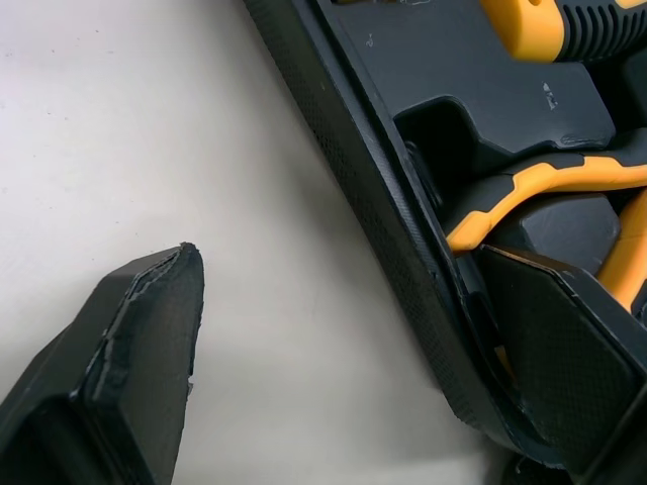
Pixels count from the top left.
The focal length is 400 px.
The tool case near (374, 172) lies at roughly 3.5 in from the camera.
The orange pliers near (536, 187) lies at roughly 4.0 in from the camera.
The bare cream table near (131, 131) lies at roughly 4.0 in from the camera.
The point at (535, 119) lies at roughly 4.2 in from the camera.
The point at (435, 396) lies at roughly 4.4 in from the camera.
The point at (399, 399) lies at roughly 4.2 in from the camera.
